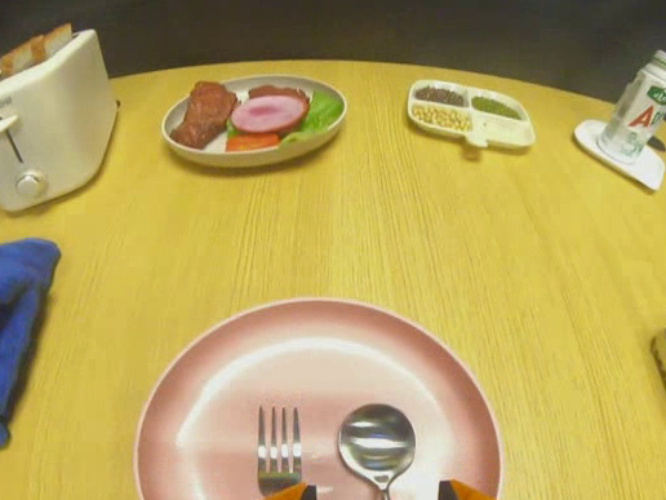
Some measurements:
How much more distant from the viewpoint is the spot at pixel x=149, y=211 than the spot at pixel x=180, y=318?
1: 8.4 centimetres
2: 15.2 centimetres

1

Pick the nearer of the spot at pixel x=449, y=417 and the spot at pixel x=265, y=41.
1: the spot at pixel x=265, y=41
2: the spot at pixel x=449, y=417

2

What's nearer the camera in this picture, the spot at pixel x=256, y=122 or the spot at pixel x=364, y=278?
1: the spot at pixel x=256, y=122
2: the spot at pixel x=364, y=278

2

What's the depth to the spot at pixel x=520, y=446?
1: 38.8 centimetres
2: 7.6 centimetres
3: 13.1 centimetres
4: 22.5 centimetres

4

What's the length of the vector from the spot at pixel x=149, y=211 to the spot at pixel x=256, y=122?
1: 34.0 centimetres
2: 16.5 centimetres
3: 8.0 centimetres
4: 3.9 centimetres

2

